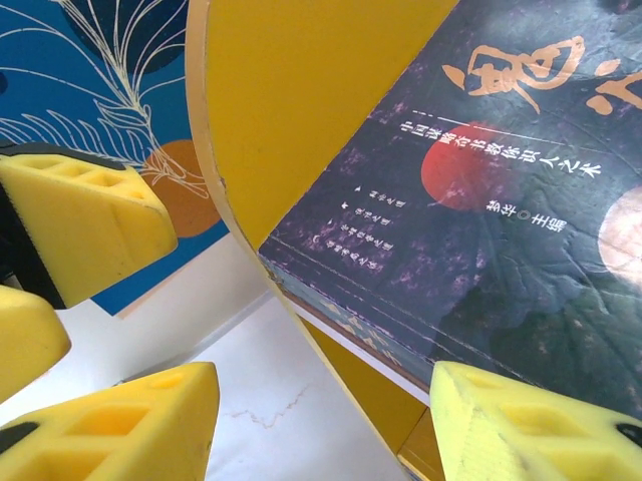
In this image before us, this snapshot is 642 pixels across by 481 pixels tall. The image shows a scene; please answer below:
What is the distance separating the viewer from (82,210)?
0.419ft

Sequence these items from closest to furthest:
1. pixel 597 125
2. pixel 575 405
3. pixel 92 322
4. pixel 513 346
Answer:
pixel 575 405 < pixel 513 346 < pixel 597 125 < pixel 92 322

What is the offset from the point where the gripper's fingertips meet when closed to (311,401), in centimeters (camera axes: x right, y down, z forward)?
(-1.2, 19.9, 47.4)

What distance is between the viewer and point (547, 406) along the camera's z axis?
0.070 meters

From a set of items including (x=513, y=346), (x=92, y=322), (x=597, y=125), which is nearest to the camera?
(x=513, y=346)

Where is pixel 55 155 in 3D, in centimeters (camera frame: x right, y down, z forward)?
(-9.4, -3.0, 14.0)

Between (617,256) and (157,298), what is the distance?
689mm

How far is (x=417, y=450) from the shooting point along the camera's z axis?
309 mm

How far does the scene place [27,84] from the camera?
1.499ft

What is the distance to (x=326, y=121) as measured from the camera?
14.8cm

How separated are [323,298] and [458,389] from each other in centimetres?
5.7

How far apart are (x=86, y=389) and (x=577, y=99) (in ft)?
2.656

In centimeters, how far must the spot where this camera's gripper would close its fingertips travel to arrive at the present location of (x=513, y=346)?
4.5

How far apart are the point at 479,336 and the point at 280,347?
0.585m

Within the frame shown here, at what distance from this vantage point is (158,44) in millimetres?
509

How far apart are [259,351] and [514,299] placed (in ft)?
1.987

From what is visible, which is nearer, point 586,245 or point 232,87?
point 586,245

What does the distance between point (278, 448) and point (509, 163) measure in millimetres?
530

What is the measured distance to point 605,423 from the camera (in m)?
0.063

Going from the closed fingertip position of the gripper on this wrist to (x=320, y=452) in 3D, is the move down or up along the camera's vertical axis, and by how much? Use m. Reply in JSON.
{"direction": "down", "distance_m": 0.245}

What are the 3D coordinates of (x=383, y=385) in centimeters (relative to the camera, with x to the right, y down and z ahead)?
(4.3, 9.6, 26.1)

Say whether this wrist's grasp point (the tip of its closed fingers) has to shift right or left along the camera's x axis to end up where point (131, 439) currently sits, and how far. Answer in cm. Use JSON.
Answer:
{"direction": "left", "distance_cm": 3.0}

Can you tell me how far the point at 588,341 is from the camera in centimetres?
8.6

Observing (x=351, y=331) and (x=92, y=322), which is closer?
(x=351, y=331)

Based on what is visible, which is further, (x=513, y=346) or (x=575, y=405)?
(x=513, y=346)

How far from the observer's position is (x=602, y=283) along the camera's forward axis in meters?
0.092

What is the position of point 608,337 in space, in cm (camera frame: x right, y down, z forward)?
(6.3, 2.1, 8.5)
